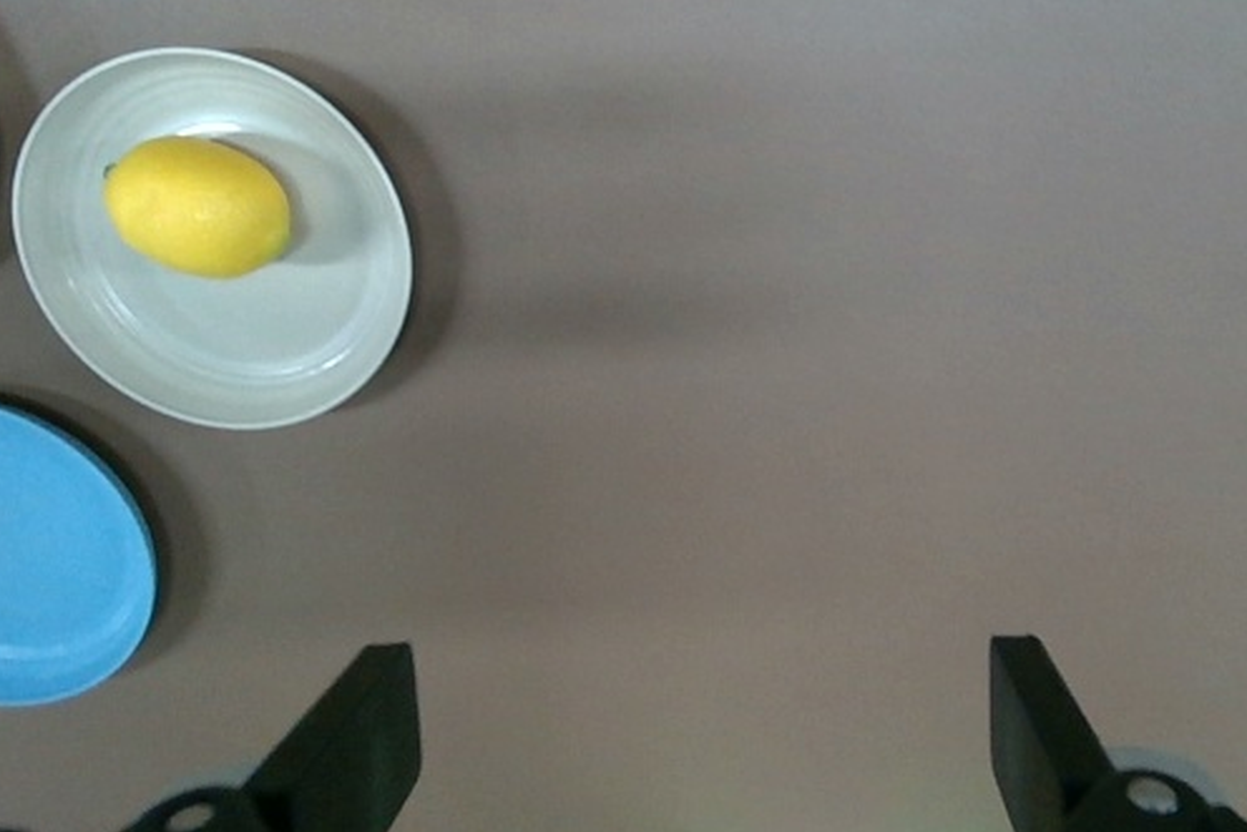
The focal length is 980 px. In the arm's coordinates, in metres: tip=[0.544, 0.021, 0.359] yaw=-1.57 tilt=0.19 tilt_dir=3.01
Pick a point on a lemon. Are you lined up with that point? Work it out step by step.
Lemon: pixel (192, 204)
Spot straight below the gripper: (758, 209)
Gap right in the picture ≈ -0.252 m
Gap up in the picture ≈ 0.019 m
Picture right, in the arm's axes = (cos(yaw), sin(yaw)) = (cos(-1.57), sin(-1.57)) = (0.001, -1.000)
Picture up, in the arm's axes = (-sin(yaw), cos(yaw)) = (1.000, 0.001)
Move = gap right × picture right + gap up × picture up = -0.252 × (0.001, -1.000) + 0.019 × (1.000, 0.001) = (0.019, 0.252) m
Goal = tip + move = (0.544, 0.021) + (0.019, 0.252) = (0.563, 0.273) m
Distance to move = √(0.019² + 0.252²) = 0.253 m
Lined up (within 0.02 m)? 0.253 ≥ 0.02, so no
